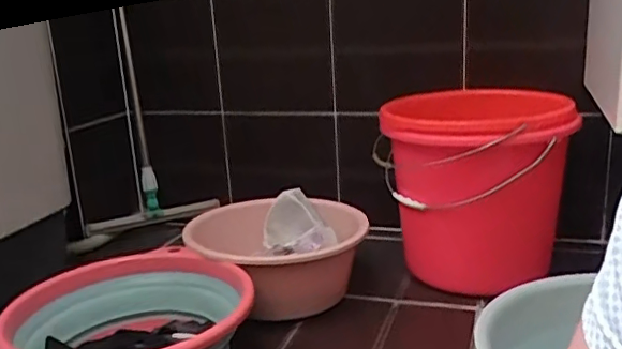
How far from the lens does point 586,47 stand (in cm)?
119.0

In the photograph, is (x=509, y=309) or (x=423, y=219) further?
(x=423, y=219)

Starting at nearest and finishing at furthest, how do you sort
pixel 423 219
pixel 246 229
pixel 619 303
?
pixel 619 303 → pixel 423 219 → pixel 246 229

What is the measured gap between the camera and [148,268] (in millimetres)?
1041

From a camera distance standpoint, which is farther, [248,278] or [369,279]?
[369,279]

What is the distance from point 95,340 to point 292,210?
478mm

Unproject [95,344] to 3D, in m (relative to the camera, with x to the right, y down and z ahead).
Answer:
(-0.344, 0.272, 0.960)

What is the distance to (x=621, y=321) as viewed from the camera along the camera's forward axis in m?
0.280

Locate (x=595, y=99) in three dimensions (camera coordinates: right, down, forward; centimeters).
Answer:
(56.0, -14.9, 117.8)

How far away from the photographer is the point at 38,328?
2.998 ft

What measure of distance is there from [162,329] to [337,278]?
312 millimetres

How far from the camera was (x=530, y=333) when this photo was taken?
31.41 inches

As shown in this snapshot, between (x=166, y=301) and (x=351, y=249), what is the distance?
0.331m

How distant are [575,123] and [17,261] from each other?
1.012m

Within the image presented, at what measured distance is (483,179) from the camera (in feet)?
3.299

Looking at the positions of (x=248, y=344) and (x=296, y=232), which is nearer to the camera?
(x=248, y=344)

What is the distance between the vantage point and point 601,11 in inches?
45.63

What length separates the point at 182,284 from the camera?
103.8cm

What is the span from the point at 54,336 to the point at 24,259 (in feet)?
0.745

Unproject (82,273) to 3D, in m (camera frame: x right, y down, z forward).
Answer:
(-0.374, 0.162, 0.977)

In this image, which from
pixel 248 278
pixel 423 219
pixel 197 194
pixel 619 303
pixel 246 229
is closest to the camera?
pixel 619 303

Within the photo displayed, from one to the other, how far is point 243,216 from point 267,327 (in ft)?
0.926

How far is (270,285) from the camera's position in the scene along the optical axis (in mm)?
974
